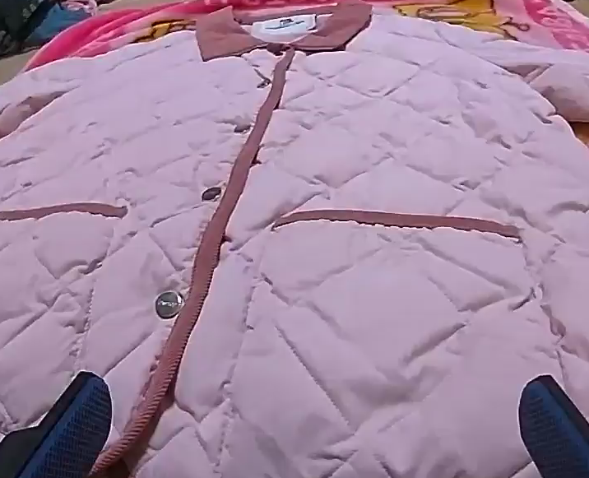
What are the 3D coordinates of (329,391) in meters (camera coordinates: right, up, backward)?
(0.014, -0.063, -0.203)

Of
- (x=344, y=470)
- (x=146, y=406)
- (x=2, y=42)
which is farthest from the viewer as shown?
(x=2, y=42)

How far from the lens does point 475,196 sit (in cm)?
30.5

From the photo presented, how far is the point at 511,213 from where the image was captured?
28.9cm

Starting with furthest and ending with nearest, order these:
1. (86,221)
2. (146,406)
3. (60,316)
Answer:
(86,221), (60,316), (146,406)

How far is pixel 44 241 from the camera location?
298 millimetres

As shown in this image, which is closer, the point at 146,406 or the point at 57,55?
the point at 146,406

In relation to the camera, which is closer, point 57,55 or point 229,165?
point 229,165

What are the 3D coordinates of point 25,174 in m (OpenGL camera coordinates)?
(-0.237, 0.056, -0.396)

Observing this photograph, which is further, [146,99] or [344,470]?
[146,99]

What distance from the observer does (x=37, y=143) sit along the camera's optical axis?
1.457ft

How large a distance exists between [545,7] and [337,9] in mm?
345

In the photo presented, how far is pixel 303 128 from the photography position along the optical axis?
403 millimetres

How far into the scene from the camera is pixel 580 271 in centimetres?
23.9

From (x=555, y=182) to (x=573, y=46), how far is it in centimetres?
40.5

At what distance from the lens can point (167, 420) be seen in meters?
0.214

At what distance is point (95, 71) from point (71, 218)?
350 millimetres

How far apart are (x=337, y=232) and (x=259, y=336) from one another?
79 mm

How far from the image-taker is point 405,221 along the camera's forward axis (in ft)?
0.929

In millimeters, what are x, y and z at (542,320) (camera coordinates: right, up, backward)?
(119, -39, -221)

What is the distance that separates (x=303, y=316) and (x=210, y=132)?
23.6cm

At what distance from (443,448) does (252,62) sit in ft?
1.542

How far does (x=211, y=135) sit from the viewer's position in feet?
1.351
